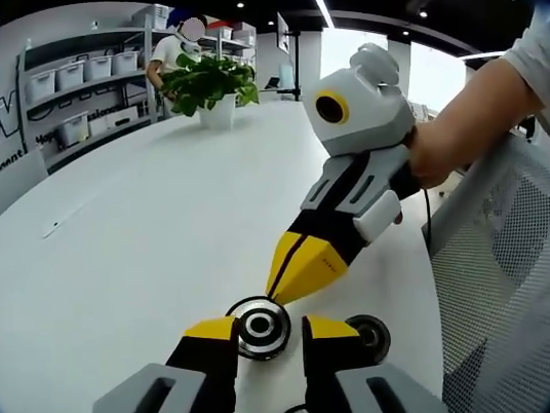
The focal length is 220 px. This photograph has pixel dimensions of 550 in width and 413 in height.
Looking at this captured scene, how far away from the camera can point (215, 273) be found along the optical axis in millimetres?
198

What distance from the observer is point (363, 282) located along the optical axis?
0.614 feet

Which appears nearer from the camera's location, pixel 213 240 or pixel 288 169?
pixel 213 240

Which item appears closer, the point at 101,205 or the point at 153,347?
the point at 153,347

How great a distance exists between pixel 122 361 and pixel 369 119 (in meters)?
0.264

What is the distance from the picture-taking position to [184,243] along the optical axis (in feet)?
0.764

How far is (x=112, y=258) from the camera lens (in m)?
0.207

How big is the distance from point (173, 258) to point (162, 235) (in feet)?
0.157

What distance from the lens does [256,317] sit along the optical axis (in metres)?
0.136

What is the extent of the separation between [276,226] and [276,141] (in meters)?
0.375

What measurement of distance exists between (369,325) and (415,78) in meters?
5.741

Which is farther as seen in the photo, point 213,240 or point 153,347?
point 213,240

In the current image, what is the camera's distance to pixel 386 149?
139 mm

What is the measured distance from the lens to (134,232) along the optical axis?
250mm

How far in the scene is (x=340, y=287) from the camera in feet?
0.602

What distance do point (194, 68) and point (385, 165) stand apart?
77.9 cm

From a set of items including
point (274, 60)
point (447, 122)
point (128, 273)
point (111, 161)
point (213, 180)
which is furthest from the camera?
point (274, 60)

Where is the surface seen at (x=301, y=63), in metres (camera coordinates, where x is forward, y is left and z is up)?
(4.508, -0.614, 3.538)

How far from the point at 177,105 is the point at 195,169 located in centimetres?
43.1

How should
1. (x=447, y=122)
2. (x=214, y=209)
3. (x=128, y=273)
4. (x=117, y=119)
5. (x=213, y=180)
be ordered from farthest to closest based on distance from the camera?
1. (x=117, y=119)
2. (x=213, y=180)
3. (x=214, y=209)
4. (x=128, y=273)
5. (x=447, y=122)

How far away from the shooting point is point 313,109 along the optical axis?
15.5cm

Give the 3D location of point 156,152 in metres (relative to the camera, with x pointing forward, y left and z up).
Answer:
(0.553, 0.343, 0.160)

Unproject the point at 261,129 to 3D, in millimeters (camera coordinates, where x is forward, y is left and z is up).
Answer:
(697, 47, 256)
